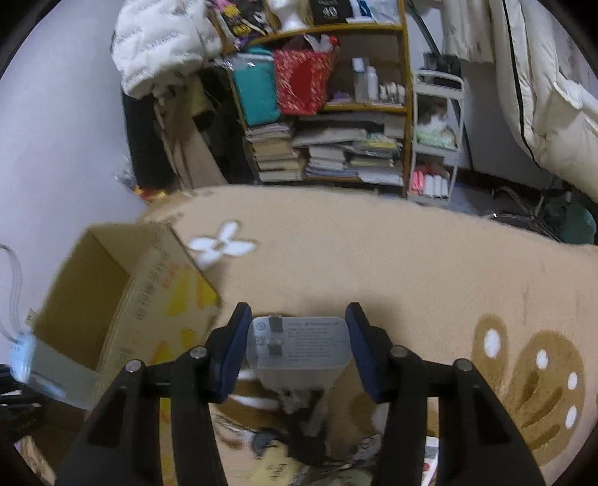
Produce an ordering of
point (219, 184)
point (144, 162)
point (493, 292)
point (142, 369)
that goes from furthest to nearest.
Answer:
point (219, 184) > point (144, 162) > point (493, 292) > point (142, 369)

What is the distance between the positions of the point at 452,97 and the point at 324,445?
916mm

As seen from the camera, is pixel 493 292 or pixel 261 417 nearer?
pixel 261 417

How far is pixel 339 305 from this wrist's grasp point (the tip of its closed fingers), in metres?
0.09

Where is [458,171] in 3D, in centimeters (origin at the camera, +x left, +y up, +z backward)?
(-84.0, 40.6, -95.6)

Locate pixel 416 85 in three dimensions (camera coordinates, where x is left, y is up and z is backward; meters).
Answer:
(-0.395, 0.545, -0.553)

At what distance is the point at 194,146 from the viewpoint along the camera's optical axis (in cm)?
88.1

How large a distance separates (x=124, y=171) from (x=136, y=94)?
0.47 meters

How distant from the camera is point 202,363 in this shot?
0.07 m

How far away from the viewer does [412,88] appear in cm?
56.6

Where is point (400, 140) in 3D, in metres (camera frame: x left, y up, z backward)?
(-0.419, 0.448, -0.810)

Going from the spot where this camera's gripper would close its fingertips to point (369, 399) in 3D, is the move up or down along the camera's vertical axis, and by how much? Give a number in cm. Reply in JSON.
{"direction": "down", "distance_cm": 8.2}

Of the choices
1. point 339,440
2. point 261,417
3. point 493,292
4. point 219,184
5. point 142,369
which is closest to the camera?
point 142,369

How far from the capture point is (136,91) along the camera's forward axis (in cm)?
47.8

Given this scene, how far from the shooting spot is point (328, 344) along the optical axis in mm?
99

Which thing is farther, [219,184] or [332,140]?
[219,184]

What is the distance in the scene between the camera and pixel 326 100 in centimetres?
73.2

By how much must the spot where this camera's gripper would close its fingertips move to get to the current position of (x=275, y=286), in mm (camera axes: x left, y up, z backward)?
(25, -3, -107)

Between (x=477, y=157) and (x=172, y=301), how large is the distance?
1.32 metres

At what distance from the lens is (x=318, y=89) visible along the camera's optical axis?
65.7cm

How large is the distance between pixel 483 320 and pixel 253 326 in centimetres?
21.3

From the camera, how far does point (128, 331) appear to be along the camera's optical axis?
108 mm

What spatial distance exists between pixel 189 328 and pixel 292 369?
12.9cm

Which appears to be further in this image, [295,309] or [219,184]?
[219,184]

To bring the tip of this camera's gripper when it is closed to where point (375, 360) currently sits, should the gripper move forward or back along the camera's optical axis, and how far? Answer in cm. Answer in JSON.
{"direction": "back", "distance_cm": 5.7}

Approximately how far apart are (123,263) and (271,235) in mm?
197

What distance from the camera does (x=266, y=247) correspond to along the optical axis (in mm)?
279
